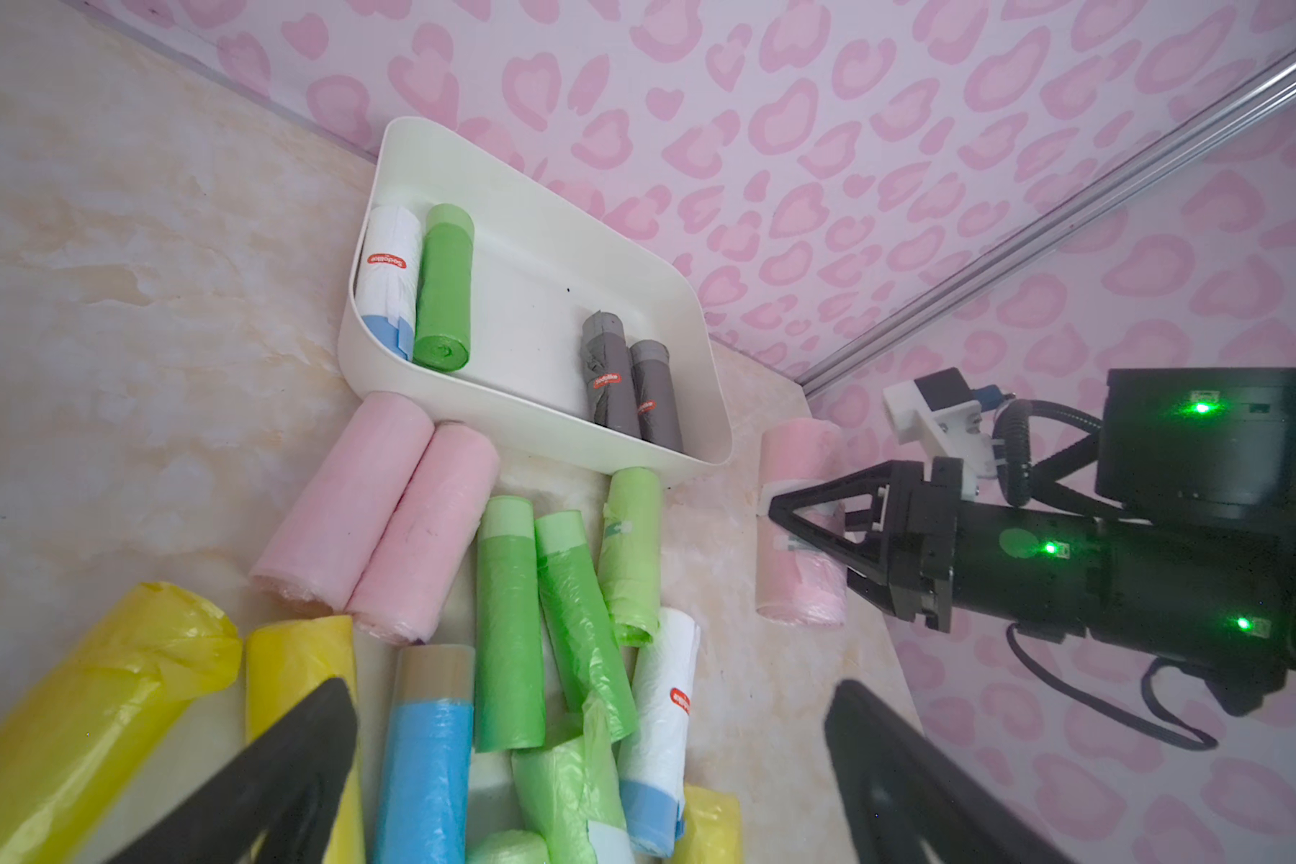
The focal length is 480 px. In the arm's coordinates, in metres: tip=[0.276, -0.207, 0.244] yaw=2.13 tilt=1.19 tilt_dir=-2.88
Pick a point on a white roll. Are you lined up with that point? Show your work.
White roll: pixel (664, 676)
Spot straight below the gripper: (323, 769)
Offset right in the image ≈ 0.203 m
Offset up in the image ≈ 0.056 m
Image right, in the arm's axes = (cos(yaw), sin(yaw)) = (cos(2.13), sin(2.13)) = (-0.531, 0.848)
Image up, in the arm's axes = (-sin(yaw), cos(yaw)) = (-0.848, -0.531)
Move = offset right * image right + offset up * image up = 0.203 * (-0.531, 0.848) + 0.056 * (-0.848, -0.531) = (-0.155, 0.142) m
New position = tip + move = (0.276, -0.207) + (-0.155, 0.142) = (0.121, -0.065) m
Length of the move = sqrt((-0.155)^2 + 0.142^2) = 0.210 m
Lined up (within 0.02 m)? 0.210 >= 0.02, so no
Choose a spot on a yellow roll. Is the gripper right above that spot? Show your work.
Yellow roll: pixel (299, 652)
Spot straight below the gripper: (323, 769)
Offset right in the image ≈ -0.032 m
Offset up in the image ≈ 0.040 m
Image right, in the arm's axes = (cos(yaw), sin(yaw)) = (cos(2.13), sin(2.13)) = (-0.531, 0.848)
Image up, in the arm's axes = (-sin(yaw), cos(yaw)) = (-0.848, -0.531)
Move = offset right * image right + offset up * image up = -0.032 * (-0.531, 0.848) + 0.040 * (-0.848, -0.531) = (-0.017, -0.048) m
New position = tip + move = (0.276, -0.207) + (-0.017, -0.048) = (0.259, -0.255) m
Length of the move = sqrt((-0.017)^2 + (-0.048)^2) = 0.051 m
Lined up (within 0.02 m)? 0.051 >= 0.02, so no
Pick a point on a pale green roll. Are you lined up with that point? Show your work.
Pale green roll: pixel (631, 541)
Spot straight below the gripper: (323, 769)
Offset right in the image ≈ 0.176 m
Offset up in the image ≈ 0.144 m
Image right, in the arm's axes = (cos(yaw), sin(yaw)) = (cos(2.13), sin(2.13)) = (-0.531, 0.848)
Image up, in the arm's axes = (-sin(yaw), cos(yaw)) = (-0.848, -0.531)
Move = offset right * image right + offset up * image up = 0.176 * (-0.531, 0.848) + 0.144 * (-0.848, -0.531) = (-0.216, 0.073) m
New position = tip + move = (0.276, -0.207) + (-0.216, 0.073) = (0.060, -0.134) m
Length of the move = sqrt((-0.216)^2 + 0.073^2) = 0.228 m
Lined up (within 0.02 m)? 0.228 >= 0.02, so no
